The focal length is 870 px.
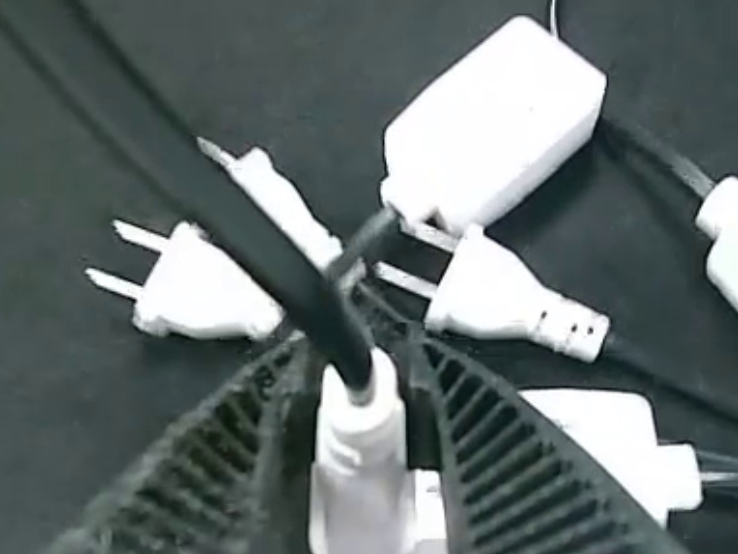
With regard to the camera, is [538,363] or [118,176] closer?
[538,363]

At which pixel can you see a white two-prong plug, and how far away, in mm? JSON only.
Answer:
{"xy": [356, 479], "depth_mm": 116}

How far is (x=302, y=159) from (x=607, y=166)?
75 mm

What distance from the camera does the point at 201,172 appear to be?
0.253ft

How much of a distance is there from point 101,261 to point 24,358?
27 mm

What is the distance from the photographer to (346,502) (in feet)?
0.39

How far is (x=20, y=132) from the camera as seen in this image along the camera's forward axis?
229mm

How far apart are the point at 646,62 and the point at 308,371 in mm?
148

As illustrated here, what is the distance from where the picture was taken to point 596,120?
0.22 meters

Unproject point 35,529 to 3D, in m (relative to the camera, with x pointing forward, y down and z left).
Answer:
(0.187, 0.052, 0.068)

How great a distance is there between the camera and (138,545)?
3.58 inches

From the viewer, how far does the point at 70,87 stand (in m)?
0.07

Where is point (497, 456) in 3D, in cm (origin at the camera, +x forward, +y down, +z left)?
(10.5, 2.1, -1.5)

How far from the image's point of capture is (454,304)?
0.617 feet

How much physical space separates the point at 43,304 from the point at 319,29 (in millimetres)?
99

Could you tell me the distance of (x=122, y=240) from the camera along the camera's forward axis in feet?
0.70

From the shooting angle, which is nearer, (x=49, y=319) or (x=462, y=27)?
(x=49, y=319)

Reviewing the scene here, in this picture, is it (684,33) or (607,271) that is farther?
(684,33)
